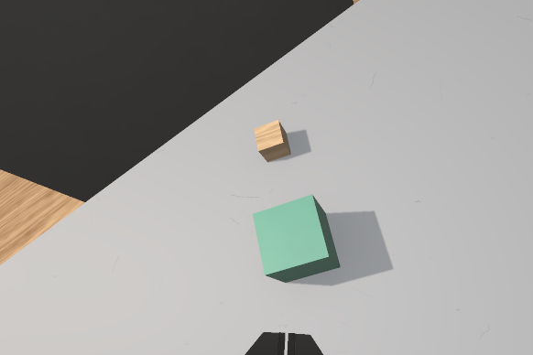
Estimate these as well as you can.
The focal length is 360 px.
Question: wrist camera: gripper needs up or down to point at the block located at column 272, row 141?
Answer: Up.

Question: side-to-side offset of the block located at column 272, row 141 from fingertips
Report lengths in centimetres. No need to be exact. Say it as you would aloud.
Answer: Left: two centimetres.

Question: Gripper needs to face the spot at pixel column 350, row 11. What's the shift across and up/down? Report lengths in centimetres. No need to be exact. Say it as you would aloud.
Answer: Right: six centimetres, up: seventeen centimetres.

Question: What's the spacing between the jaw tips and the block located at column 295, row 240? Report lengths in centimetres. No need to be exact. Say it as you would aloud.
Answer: Fourteen centimetres.

